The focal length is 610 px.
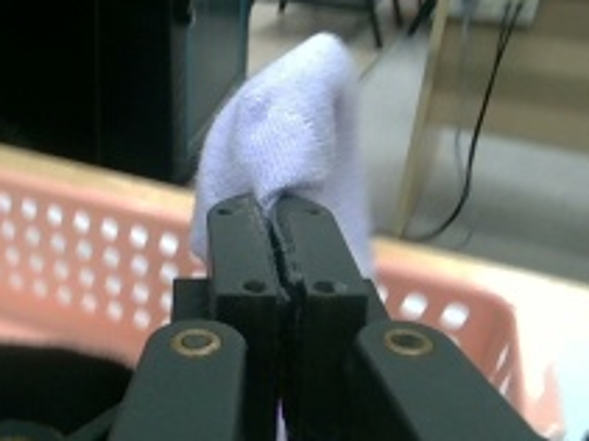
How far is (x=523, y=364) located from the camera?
0.20 m

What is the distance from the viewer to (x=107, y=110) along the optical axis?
1.41 meters

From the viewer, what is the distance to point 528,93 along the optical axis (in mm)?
1383

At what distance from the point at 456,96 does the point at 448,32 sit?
148 mm

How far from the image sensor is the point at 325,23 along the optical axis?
3.71m

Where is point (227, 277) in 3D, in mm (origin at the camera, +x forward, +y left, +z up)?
(85, 10, -8)

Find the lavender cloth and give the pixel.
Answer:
(286, 135)

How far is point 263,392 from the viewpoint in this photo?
0.277 feet

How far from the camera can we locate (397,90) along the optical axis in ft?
8.96

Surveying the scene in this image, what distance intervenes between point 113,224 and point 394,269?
12.6 centimetres

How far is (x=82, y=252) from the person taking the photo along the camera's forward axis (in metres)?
0.28

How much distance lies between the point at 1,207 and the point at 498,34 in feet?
4.12

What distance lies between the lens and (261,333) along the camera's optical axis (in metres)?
0.08

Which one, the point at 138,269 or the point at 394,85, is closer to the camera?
the point at 138,269

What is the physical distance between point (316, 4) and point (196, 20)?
1873mm

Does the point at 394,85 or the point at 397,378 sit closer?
the point at 397,378

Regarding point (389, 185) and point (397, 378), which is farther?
point (389, 185)

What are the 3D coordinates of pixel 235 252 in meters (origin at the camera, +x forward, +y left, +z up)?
(0.091, 0.009, -0.005)
